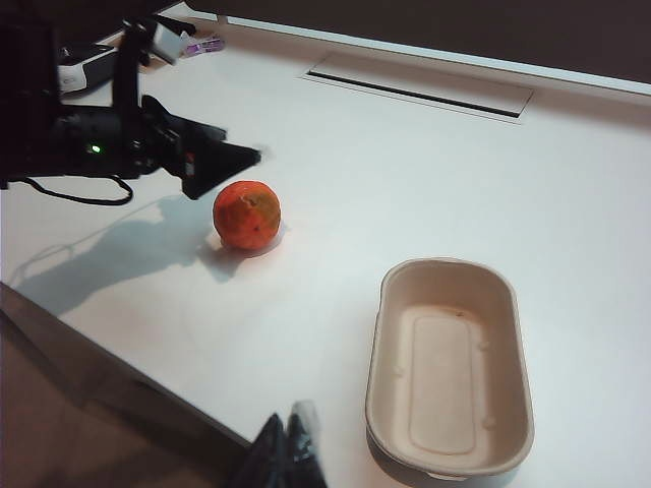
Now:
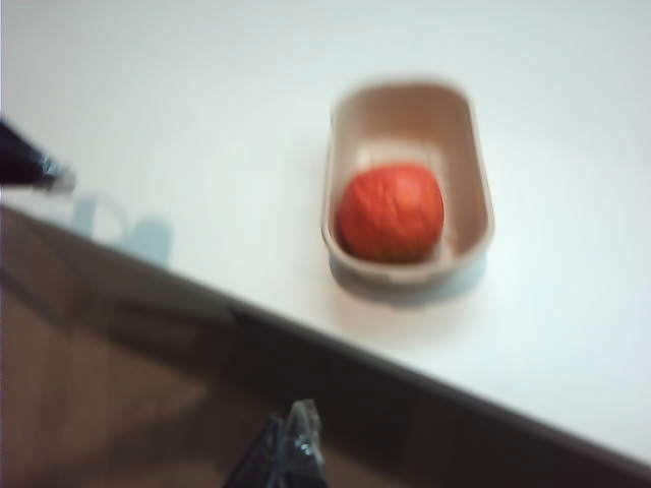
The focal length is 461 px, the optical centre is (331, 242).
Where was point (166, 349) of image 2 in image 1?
[173, 439]
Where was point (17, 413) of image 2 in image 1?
[16, 484]
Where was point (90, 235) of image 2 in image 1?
[142, 364]
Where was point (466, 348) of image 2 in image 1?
out of view
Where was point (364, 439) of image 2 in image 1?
out of view
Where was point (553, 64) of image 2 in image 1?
[592, 250]
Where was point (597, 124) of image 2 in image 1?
[633, 321]
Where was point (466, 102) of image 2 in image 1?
[508, 288]
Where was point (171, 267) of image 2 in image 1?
[213, 413]
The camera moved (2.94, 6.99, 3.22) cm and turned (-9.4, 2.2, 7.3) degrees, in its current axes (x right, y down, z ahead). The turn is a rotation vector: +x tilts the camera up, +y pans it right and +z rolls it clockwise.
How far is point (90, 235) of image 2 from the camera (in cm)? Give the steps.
In image 1: (142, 364)
Lens distortion: small
With the camera's turn undone = (142, 364) rotated by (9.4, -2.2, -7.3) degrees = (140, 311)
Disparity in y = 311 - 235 = 76 px
Pixels from centre = 311 - 242 = 69 px
Depth = (focal length * move down - pixels from centre * move ahead) / disparity = (461 * 6.99 - 69 * 3.22) / 76 = (3222.39 - 222.18) / 76 = 3000.21 / 76 = 39.5 cm
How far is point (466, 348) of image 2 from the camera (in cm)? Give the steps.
In image 1: out of view, so can't triangulate
Estimated depth ~ 30.7 cm
